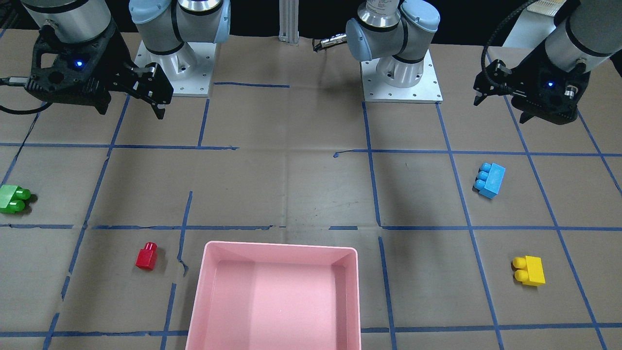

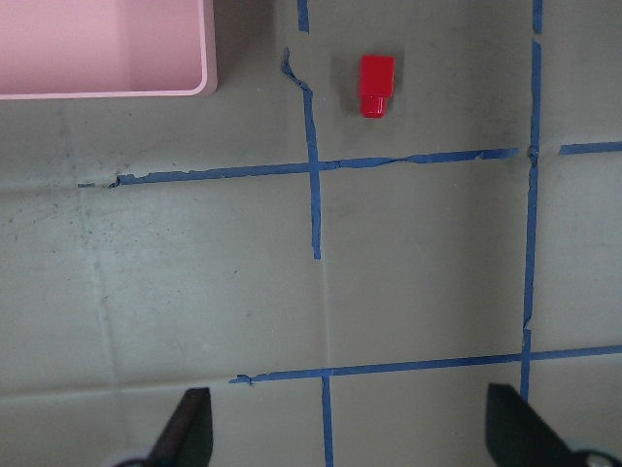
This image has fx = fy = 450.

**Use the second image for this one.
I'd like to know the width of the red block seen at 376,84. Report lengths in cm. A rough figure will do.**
3

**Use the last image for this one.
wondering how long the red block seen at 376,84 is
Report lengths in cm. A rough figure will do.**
6

